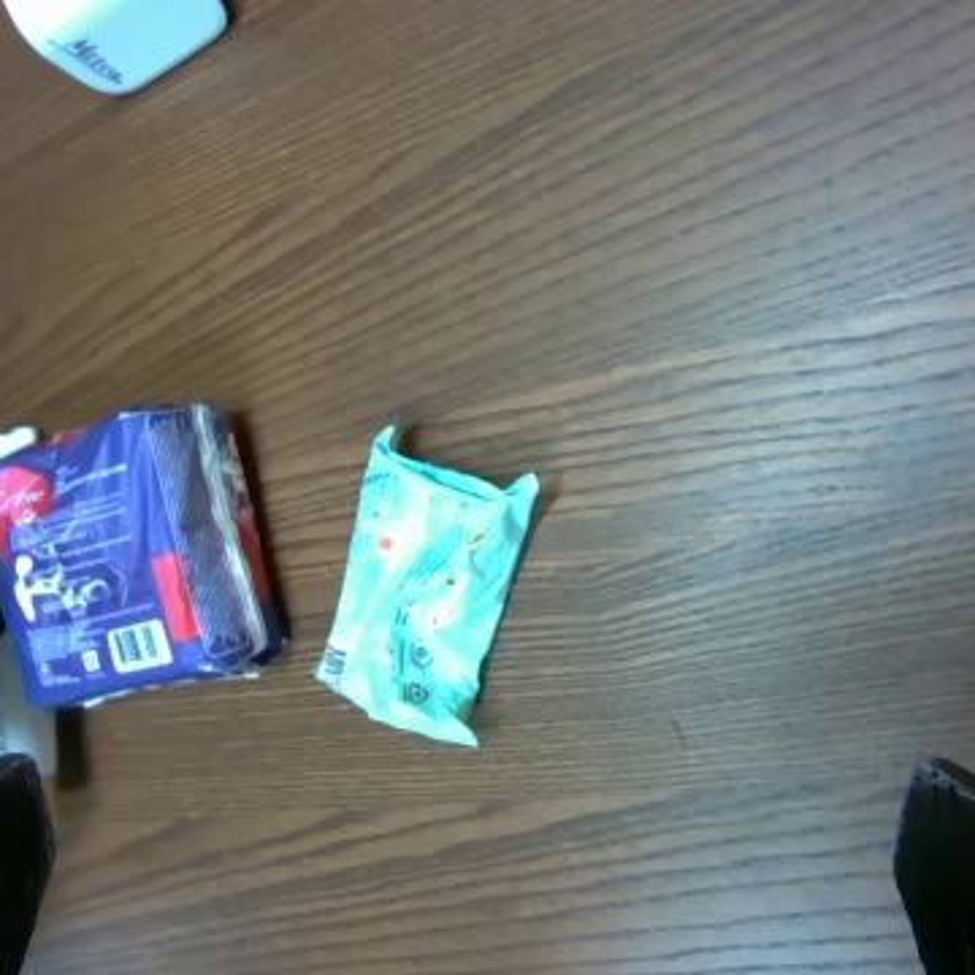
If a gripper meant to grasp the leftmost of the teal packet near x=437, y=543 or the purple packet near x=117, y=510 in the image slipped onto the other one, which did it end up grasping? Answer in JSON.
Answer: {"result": "the teal packet"}
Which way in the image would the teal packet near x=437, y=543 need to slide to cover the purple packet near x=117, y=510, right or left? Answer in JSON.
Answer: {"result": "left"}
